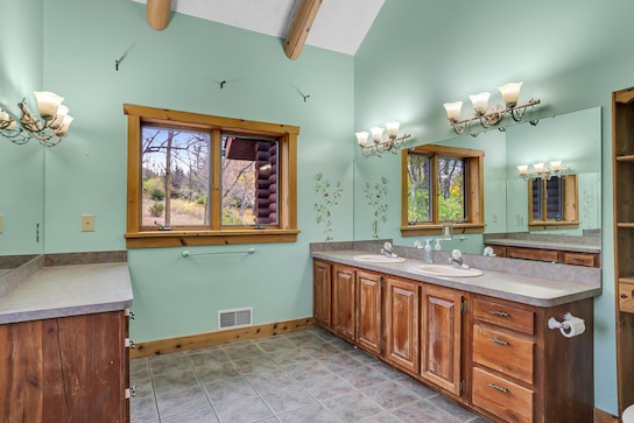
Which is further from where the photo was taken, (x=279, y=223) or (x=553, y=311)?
(x=279, y=223)

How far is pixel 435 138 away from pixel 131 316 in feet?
8.49

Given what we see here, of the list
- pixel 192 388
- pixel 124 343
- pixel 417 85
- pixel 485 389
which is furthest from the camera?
pixel 417 85

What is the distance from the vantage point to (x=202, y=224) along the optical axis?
3.49 metres

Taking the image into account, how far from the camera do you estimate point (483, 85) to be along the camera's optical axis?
2706 mm

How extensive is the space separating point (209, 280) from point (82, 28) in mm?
2284

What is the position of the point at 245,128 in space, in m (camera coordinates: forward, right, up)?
(3.57, -0.68, 0.79)

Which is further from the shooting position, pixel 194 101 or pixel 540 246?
pixel 194 101

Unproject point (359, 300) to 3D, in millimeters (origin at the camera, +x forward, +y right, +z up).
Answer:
(3142, 363, -757)

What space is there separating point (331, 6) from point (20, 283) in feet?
10.8

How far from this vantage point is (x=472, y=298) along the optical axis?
2126 millimetres

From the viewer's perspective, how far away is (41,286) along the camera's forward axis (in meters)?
2.07

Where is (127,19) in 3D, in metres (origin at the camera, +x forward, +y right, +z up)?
(3.14, -1.57, 1.59)

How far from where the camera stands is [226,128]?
3.54 metres

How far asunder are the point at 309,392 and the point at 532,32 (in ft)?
9.11

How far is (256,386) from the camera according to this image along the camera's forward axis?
8.57ft

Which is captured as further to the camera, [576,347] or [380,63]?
[380,63]

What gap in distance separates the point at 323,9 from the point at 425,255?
249 centimetres

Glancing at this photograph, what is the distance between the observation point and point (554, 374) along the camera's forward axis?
5.89 ft

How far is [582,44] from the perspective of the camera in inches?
82.5

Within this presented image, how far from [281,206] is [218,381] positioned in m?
1.75

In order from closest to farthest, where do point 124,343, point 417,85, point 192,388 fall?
1. point 124,343
2. point 192,388
3. point 417,85

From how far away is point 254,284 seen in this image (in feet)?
11.8
